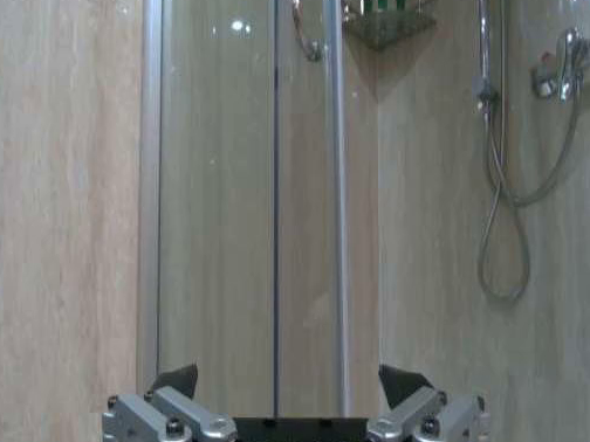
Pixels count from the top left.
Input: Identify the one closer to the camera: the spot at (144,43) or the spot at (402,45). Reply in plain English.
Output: The spot at (144,43) sits closer.
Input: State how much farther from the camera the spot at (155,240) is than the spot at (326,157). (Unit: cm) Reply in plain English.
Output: Around 26 cm, I think.
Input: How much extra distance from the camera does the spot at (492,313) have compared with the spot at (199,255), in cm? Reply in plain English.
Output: Close to 42 cm.
